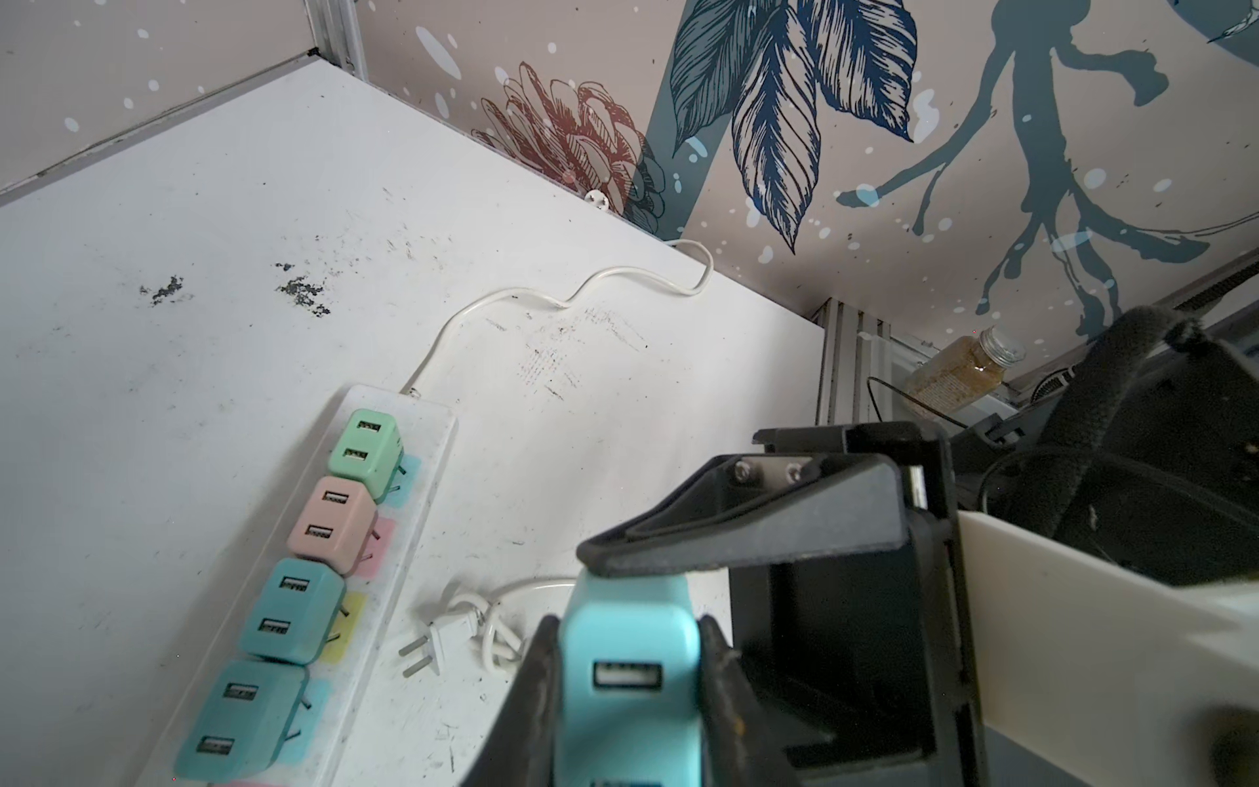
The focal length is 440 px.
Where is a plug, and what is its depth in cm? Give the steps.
Pixel: (630, 687)
Edge pixels: (562, 677), (698, 681)
Size in pixels = sqrt((698 - 562)**2 + (681 - 677)**2) = 136 px
Actual size ~ 2.4 cm
Depth = focal length * actual size / size in pixels = 440 * 2.4 / 136 = 7.8 cm
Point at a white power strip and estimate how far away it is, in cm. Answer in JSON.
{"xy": [437, 437], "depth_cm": 32.4}
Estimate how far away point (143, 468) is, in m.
0.29
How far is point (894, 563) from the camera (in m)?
0.12
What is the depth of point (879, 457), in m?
0.11
